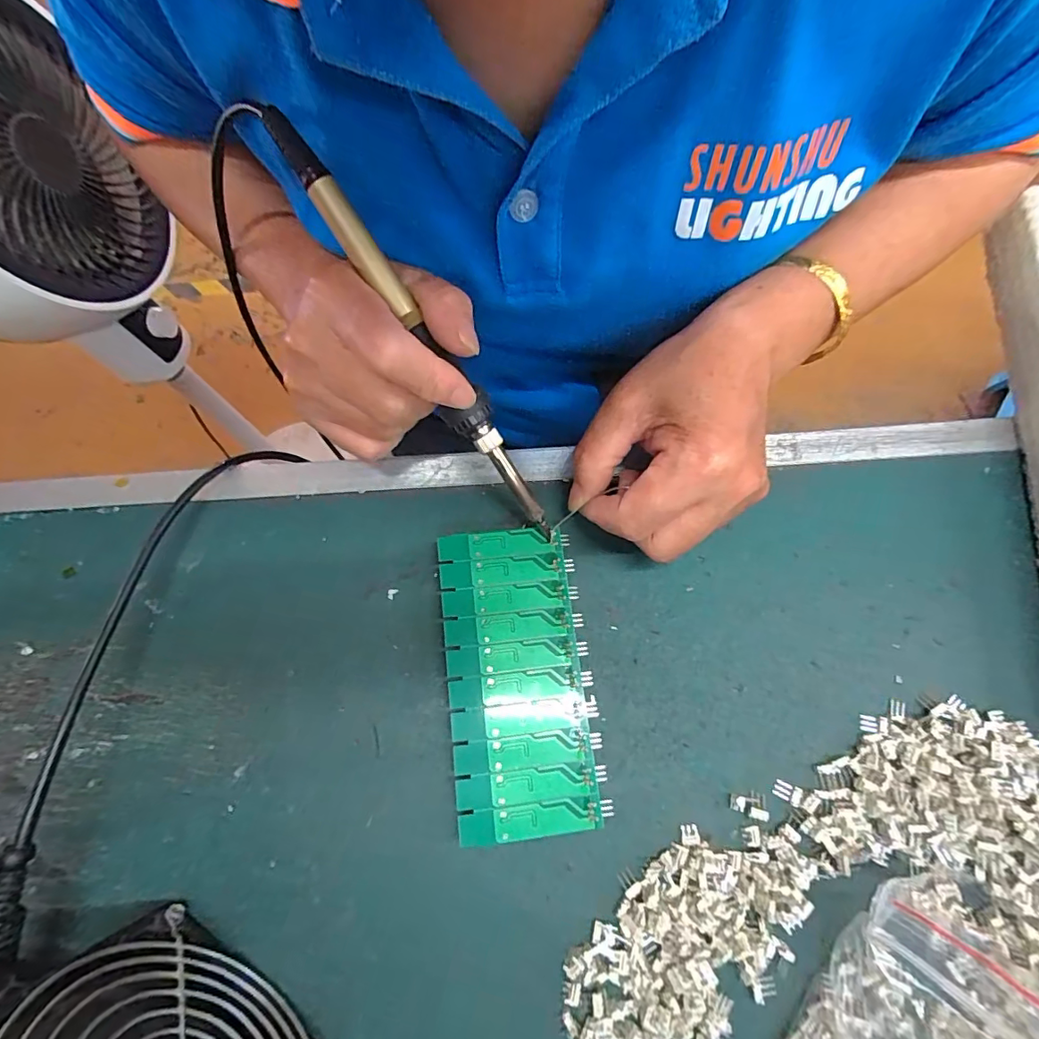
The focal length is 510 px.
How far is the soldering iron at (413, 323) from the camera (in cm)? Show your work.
Opposite edges: (256, 106), (549, 536)
Real size parallel to the image plane ~ 23.0 cm
Size in the image = sqrt((549 - 256)**2 + (536 - 106)**2) = 520 px
Depth = focal length * real size / size in the image = 510 * 23.0 / 520 = 22.6 cm
